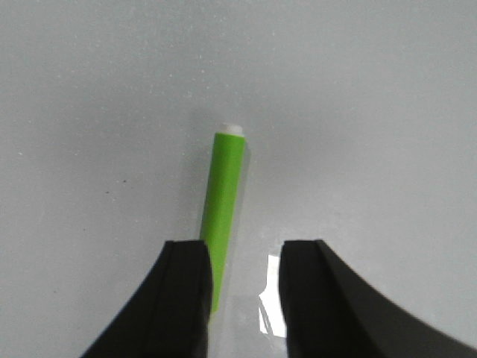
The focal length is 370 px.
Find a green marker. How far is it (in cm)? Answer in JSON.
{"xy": [229, 141], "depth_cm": 18.5}
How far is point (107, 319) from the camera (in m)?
0.206
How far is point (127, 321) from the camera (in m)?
0.077
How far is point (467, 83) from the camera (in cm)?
19.8
